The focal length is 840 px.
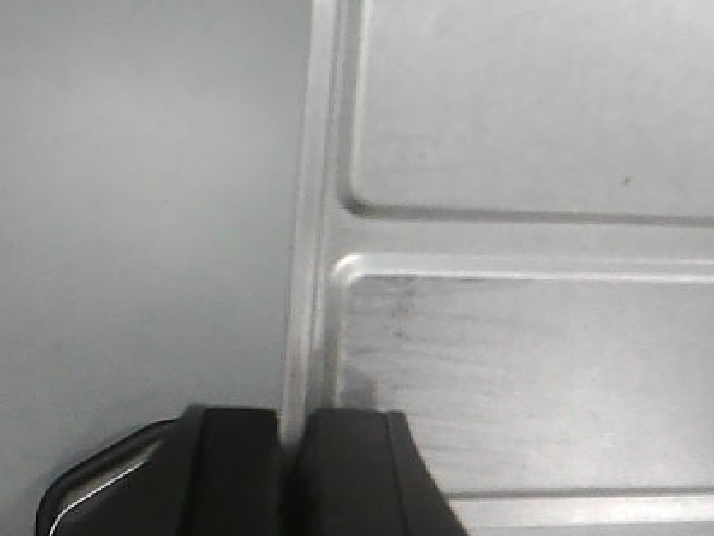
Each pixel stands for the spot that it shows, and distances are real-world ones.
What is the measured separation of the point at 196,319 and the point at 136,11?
368mm

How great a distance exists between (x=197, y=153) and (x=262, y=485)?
927 millimetres

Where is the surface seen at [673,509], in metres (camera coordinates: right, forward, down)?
(0.055, 0.155, 0.043)

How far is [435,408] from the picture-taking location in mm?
145

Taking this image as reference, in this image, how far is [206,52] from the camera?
99.8 centimetres

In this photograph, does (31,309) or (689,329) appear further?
(31,309)

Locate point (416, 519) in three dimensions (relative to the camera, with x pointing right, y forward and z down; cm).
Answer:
(0.6, 9.0, 2.7)

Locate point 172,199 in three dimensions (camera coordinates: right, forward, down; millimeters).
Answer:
(-215, 970, -80)

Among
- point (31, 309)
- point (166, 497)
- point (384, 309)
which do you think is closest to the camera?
point (166, 497)

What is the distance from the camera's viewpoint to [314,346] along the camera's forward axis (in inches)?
5.27

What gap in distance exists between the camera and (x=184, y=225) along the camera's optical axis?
38.55 inches

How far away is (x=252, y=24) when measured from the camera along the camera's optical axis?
1013mm

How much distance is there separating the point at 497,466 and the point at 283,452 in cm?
5.3

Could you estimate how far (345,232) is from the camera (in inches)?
5.42

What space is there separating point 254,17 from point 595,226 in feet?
3.052

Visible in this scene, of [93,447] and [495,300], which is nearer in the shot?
[495,300]

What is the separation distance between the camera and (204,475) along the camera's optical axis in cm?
9.6

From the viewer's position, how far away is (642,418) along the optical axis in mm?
152

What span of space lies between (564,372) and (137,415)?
35.62 inches

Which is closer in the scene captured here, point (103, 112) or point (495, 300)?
point (495, 300)

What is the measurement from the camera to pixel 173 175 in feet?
3.232

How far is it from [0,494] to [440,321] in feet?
3.123

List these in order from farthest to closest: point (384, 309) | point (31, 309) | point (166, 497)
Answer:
1. point (31, 309)
2. point (384, 309)
3. point (166, 497)
